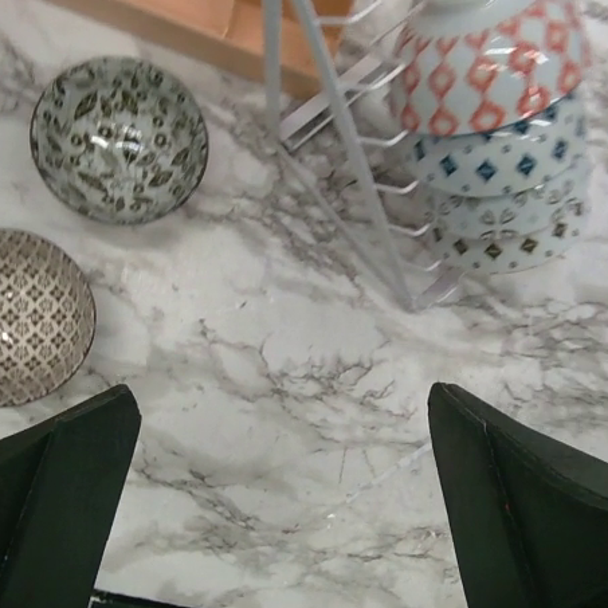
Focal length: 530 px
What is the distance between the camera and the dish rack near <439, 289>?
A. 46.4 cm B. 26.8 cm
A
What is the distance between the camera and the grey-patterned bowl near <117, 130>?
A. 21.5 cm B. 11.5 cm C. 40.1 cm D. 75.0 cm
C
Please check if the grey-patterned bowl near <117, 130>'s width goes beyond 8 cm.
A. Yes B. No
A
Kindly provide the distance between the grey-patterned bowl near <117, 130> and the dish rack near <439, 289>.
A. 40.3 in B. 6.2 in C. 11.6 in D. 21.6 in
C
